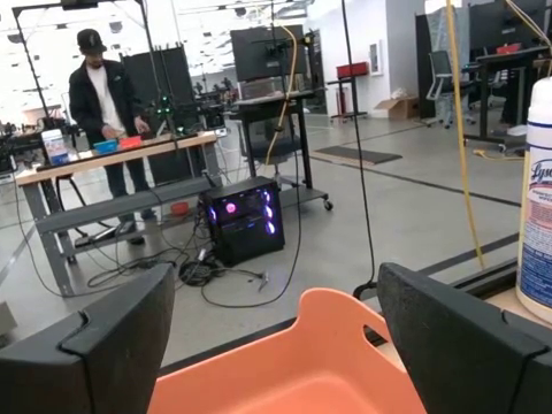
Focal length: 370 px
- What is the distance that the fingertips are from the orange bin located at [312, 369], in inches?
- Approximately 9.5 in.
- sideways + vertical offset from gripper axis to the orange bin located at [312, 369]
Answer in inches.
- Right: 2.0 in and down: 7.0 in.
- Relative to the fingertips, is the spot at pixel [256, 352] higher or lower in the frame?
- Lower.
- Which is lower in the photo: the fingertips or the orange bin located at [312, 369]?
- The orange bin located at [312, 369].
